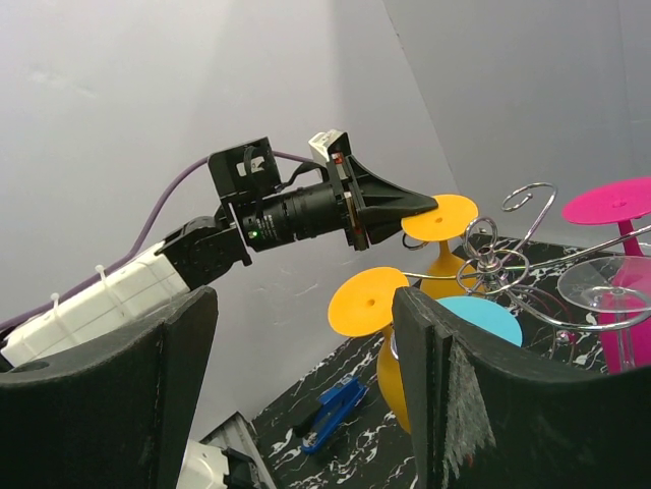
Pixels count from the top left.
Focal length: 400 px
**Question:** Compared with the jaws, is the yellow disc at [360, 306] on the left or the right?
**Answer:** The lateral correction needed for the yellow disc at [360, 306] is to the right.

